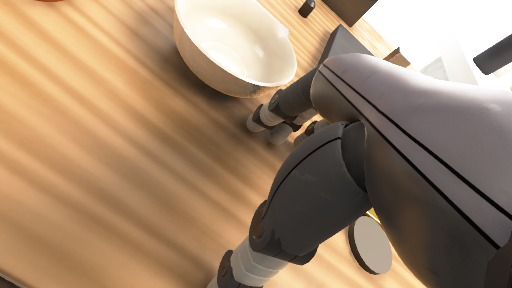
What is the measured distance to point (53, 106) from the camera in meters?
0.138

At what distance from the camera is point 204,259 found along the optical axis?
142mm

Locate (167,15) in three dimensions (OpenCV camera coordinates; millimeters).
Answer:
(-73, -106, 219)

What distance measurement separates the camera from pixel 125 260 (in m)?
0.123

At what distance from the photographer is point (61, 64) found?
0.151 m

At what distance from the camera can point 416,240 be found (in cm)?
5.4

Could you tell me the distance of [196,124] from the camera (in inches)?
7.15

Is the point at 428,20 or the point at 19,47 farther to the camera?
the point at 428,20

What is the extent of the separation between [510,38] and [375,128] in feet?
3.218

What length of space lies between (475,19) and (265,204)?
2572 millimetres

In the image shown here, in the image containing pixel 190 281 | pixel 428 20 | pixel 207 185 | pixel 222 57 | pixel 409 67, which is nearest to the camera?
pixel 190 281

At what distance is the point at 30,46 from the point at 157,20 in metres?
0.090

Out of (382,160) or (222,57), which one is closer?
(382,160)

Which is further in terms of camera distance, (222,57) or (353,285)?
(222,57)

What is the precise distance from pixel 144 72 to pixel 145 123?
1.60 inches

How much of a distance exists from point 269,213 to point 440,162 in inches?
2.28

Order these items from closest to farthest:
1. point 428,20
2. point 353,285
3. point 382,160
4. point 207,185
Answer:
point 382,160
point 207,185
point 353,285
point 428,20

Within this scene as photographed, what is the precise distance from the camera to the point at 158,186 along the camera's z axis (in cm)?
14.7

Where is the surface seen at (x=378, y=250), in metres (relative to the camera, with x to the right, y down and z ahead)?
(0.097, 0.085, 0.212)

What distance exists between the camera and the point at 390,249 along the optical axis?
0.722 feet

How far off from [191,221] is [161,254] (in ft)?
0.074

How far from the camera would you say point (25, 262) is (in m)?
0.105

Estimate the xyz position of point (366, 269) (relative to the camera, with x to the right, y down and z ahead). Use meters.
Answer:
(0.083, 0.094, 0.200)
